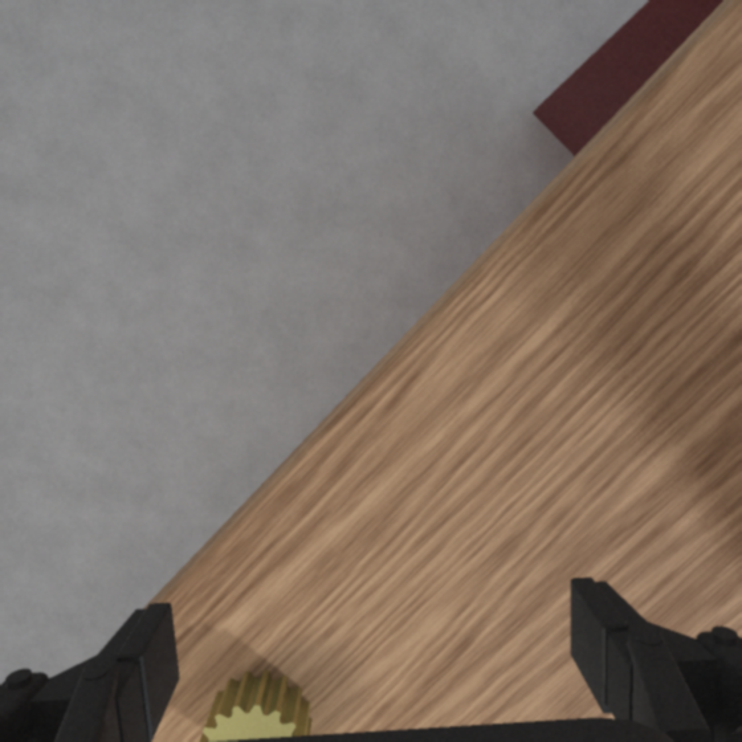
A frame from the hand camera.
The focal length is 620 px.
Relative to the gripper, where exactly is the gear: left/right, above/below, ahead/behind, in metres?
Along the gripper's own axes, the gear is offset from the fingertips by 0.047 m to the left, 0.097 m down and 0.097 m forward.
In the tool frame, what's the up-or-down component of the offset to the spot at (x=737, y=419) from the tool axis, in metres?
Aligning the fingers with the spot at (x=737, y=419), as seen in the wrist camera, takes a vertical move of 0.025 m up.
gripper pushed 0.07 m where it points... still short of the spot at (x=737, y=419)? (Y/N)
Y.
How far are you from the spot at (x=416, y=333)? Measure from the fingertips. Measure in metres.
The spot at (x=416, y=333) sits 0.133 m from the gripper's fingertips.
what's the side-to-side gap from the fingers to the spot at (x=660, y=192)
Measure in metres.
For the fingers to line up with the spot at (x=660, y=192), the hand should shift 0.116 m to the right.
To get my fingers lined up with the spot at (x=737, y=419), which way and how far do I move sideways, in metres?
The lateral move that lines the hand up with the spot at (x=737, y=419) is 0.156 m to the right.
